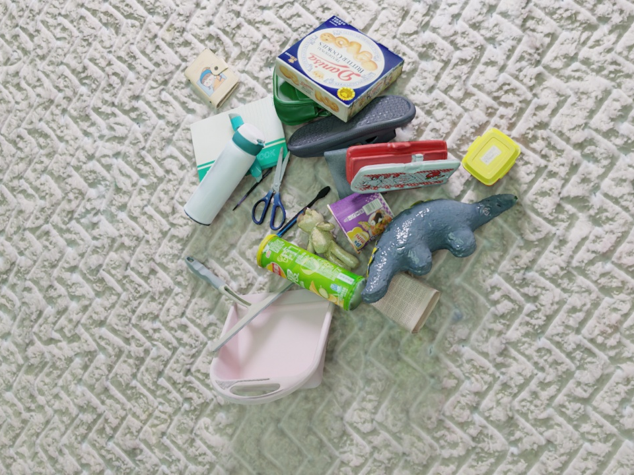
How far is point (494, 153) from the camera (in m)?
1.068
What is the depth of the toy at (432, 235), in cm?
109.6
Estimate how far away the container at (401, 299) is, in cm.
112.7
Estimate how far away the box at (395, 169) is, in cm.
109.9
